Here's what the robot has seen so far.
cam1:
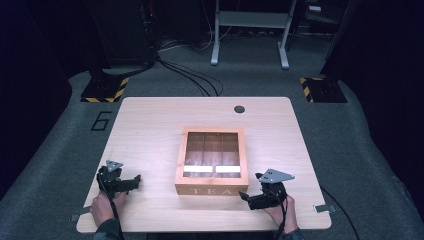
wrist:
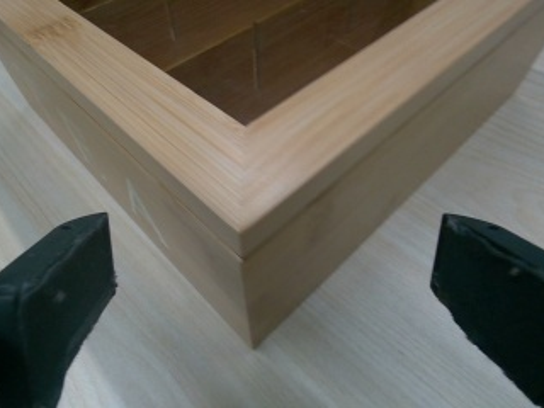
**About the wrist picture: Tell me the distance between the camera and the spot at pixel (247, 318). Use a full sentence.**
Looking through the camera, the spot at pixel (247, 318) is about 12.2 centimetres away.

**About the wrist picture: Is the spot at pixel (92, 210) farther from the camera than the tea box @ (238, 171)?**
yep

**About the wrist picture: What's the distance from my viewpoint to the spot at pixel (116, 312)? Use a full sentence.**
The z-distance from the camera to the spot at pixel (116, 312) is 15.8 centimetres.

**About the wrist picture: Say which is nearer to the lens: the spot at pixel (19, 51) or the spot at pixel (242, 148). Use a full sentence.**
In the comparison between the spot at pixel (19, 51) and the spot at pixel (242, 148), the closer to the camera is the spot at pixel (242, 148).

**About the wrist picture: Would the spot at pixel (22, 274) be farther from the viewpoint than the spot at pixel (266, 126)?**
nope

